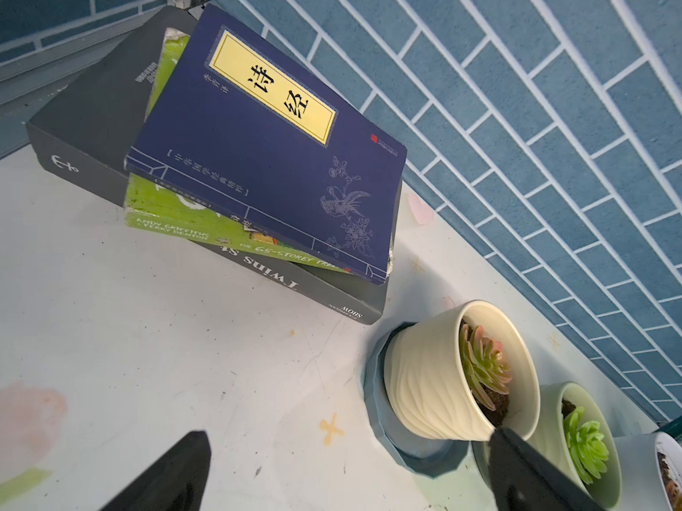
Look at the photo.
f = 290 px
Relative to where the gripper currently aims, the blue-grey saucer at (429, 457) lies 77 mm to the right and 189 mm down.
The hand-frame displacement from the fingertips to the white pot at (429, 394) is 63 mm to the right, 99 mm down and 101 mm forward.
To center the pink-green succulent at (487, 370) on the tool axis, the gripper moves 113 mm to the right and 90 mm down.
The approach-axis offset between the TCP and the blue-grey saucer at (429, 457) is 110 mm.
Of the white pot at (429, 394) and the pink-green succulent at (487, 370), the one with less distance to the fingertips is the white pot.
